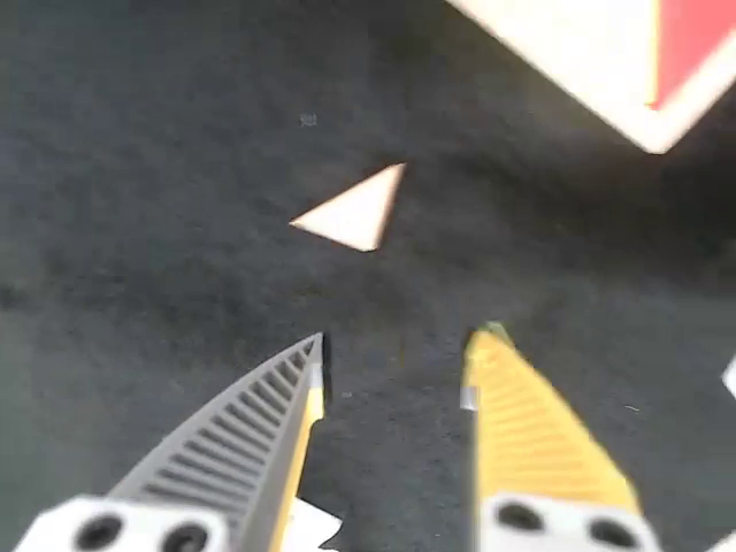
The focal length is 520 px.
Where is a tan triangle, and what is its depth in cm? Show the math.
Location: (351, 212)
Edges: (345, 191), (376, 246)
Size in the image = √((376 − 345)² + (246 − 191)²) = 63 px
Physical size ≈ 2.8 cm
Depth = focal length × physical size / size in the image = 520 × 2.8 / 63 = 23.1 cm
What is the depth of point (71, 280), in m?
0.278
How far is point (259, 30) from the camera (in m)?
0.205
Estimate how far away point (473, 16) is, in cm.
18.5
